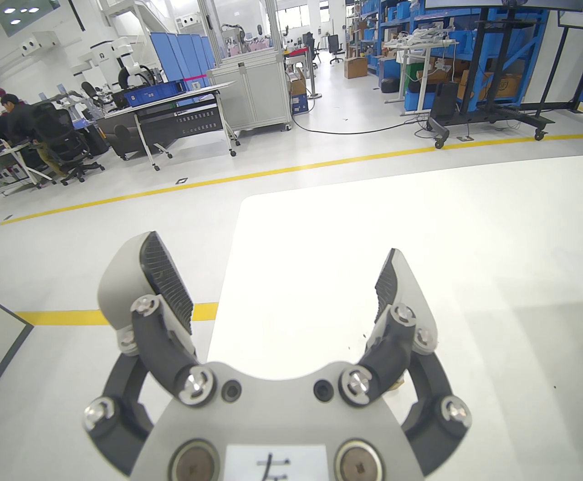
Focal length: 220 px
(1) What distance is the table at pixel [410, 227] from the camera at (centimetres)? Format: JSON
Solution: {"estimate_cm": 38}
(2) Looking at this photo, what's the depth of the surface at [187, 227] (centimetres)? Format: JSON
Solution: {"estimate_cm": 175}
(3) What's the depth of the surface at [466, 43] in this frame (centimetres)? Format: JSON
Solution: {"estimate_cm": 204}
